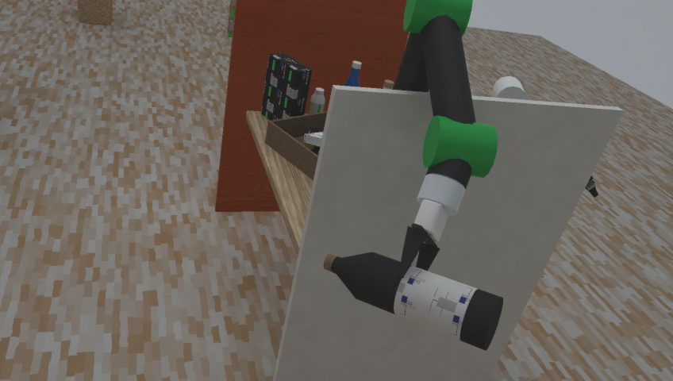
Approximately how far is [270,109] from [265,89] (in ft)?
0.220

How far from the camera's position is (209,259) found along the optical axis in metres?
2.202

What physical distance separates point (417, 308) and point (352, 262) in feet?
0.461

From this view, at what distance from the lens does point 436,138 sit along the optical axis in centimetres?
95.8

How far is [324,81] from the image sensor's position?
2.292m

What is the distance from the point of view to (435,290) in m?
0.885

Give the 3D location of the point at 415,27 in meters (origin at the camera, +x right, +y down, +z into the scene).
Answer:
(0.148, -0.307, 1.036)

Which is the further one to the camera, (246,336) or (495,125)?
(246,336)

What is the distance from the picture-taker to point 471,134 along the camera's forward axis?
95.5cm

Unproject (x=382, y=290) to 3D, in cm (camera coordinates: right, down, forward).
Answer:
(7.6, 16.6, 91.7)

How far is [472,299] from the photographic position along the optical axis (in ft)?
2.828

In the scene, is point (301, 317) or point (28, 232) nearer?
point (301, 317)

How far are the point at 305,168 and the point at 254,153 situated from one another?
0.853m

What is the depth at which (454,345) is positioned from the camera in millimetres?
1605

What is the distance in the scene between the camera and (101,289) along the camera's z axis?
1.954 meters

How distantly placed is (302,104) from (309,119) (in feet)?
0.171

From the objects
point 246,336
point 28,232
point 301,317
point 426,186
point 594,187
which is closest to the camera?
point 426,186

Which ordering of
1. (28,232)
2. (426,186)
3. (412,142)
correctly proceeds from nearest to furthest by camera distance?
(426,186), (412,142), (28,232)

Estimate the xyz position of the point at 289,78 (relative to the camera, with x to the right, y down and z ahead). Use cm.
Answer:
(-14.7, -34.7, 171.8)

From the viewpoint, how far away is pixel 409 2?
105.9cm

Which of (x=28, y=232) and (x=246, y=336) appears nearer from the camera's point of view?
(x=246, y=336)

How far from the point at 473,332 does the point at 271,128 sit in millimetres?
992

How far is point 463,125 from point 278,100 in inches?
36.82
